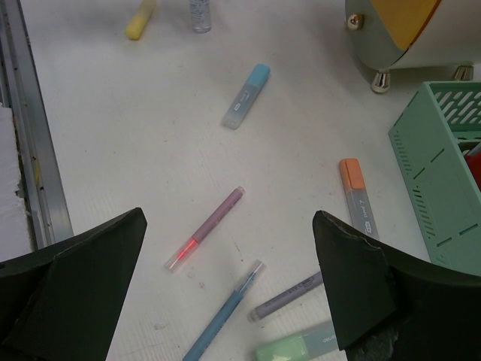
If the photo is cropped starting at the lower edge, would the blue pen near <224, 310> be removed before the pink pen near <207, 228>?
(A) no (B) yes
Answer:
(B) yes
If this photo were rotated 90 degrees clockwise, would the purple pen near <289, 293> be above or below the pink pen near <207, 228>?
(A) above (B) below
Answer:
(B) below
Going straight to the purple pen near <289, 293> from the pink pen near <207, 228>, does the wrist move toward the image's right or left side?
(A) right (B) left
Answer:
(A) right
